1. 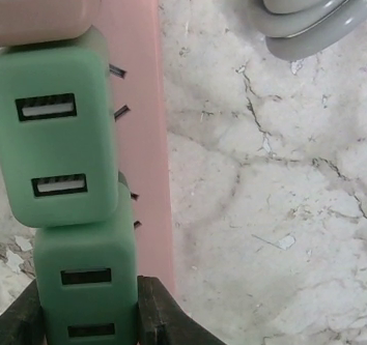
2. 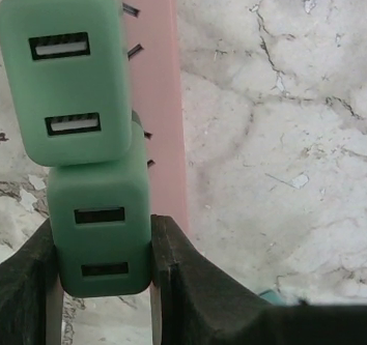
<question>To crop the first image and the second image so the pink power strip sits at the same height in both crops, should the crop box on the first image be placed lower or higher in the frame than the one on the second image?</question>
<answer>lower</answer>
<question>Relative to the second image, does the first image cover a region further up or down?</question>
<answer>up</answer>
